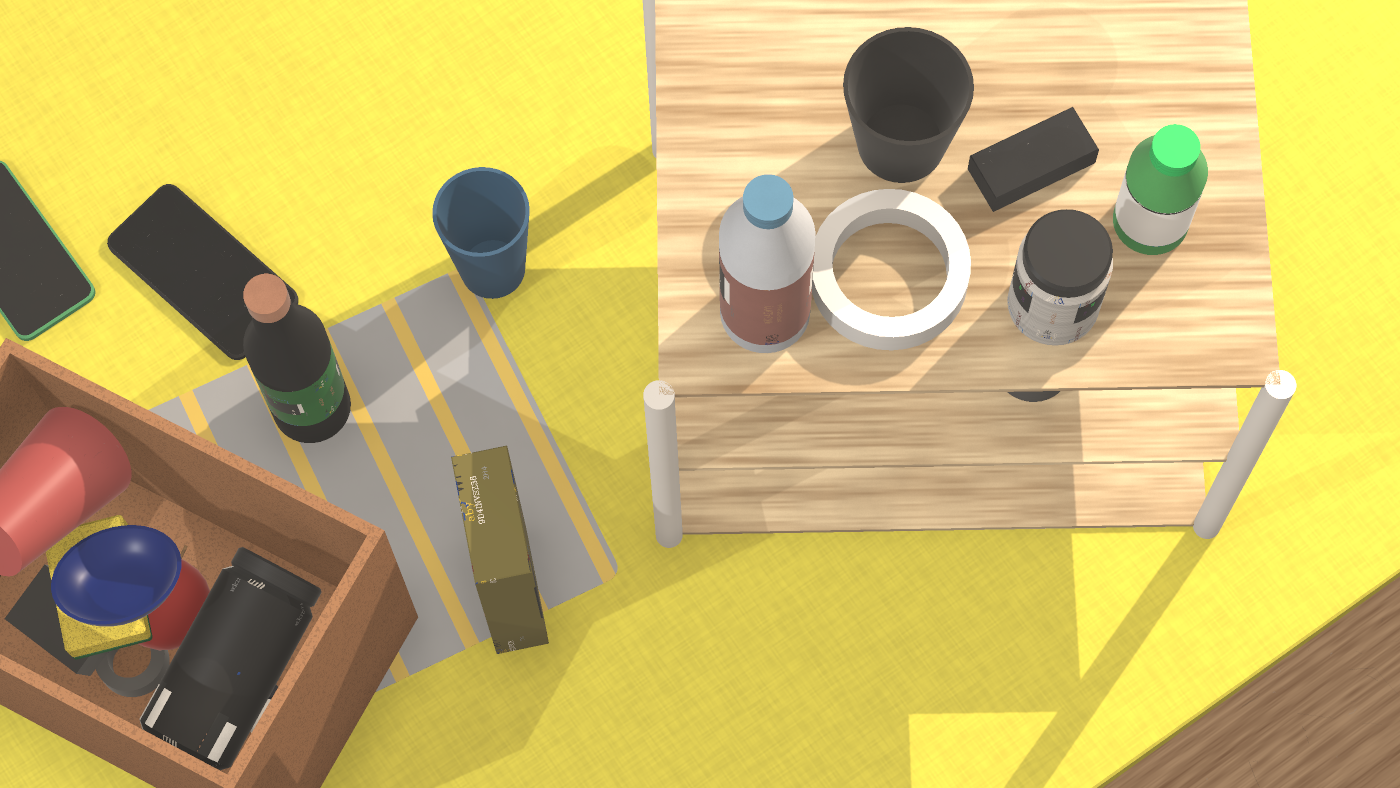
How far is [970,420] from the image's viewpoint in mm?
2020

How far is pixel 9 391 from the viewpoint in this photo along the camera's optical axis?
2008 millimetres

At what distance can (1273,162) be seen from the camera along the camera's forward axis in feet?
7.40

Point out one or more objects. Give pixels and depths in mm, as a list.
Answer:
- bottle (293, 363): 2045 mm
- block (1033, 159): 1895 mm

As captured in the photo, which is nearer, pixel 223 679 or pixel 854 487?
pixel 223 679

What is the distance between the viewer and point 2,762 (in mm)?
2107

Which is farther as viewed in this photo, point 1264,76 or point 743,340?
point 1264,76

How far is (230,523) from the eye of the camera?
2130 millimetres

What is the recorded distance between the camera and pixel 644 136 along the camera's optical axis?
2.27 metres

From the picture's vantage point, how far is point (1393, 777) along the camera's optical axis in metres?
2.83

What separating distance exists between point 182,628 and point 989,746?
1.928ft

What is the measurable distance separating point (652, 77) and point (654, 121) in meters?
0.08

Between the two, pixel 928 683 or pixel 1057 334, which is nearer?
pixel 1057 334

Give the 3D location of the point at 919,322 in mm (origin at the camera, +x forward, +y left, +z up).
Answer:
(1856, -141, 46)

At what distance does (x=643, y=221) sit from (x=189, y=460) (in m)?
0.43

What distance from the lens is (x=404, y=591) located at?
2.06m

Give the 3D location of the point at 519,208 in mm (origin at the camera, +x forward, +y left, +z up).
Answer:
(2160, 135, 139)

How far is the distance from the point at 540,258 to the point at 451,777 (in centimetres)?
41.2
